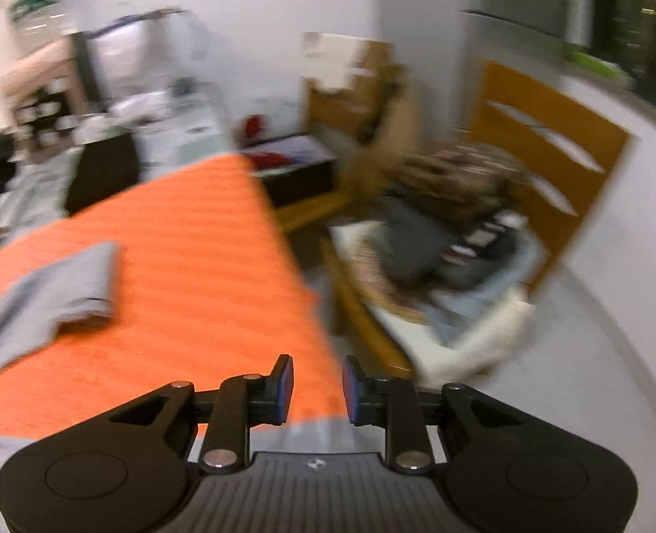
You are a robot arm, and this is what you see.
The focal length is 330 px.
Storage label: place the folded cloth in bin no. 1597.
Check whether the distance from the camera to the spot at pixel x=592, y=329 exceeds 200 cm.
Nope
The garment @ x=57, y=292 is how far from the camera? No need to be exact. Use a full sentence.
In this image, the depth of the garment @ x=57, y=292 is roughly 27 cm.
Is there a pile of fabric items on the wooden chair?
Yes, a pile of fabric items rests on the chair.
The spot at pixel x=546, y=182 is how far from the camera? No need to be exact. Use a full sentence.
Relative to the camera, the spot at pixel x=546, y=182 sits at a depth of 57 cm.
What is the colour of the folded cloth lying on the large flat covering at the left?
Grey
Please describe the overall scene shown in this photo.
The photo shows a somewhat blurred indoor room, with a folded grey cloth lying on a bright orange covering. To the right, a wooden chair holds a pile of clothes or fabric, and assorted items are cluttered in the background. The black jaws of a gripper are visible along the bottom edge.
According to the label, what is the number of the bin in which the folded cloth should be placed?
Bin no. 1597
